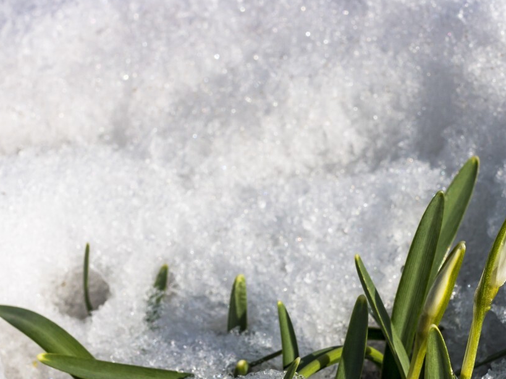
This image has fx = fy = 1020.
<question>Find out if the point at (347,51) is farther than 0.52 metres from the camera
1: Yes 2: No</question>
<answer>2</answer>
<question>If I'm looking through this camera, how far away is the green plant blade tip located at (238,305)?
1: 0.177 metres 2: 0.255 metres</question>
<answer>2</answer>
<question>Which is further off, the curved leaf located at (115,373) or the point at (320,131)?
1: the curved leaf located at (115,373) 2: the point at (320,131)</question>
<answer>2</answer>
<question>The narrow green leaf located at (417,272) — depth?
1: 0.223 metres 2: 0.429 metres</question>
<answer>1</answer>
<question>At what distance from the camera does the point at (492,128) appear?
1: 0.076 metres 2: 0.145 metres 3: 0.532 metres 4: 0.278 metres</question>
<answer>4</answer>
